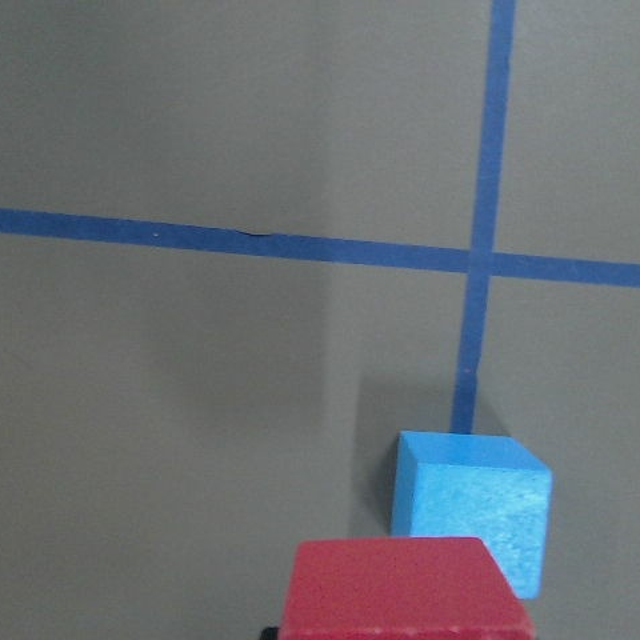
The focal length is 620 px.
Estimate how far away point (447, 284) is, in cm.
26.7
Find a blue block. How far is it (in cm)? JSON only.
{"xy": [482, 487], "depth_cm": 22.3}
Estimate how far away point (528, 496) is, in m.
0.224
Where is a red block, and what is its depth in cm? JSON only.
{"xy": [372, 587], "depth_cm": 13.7}
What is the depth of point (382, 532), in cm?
27.6
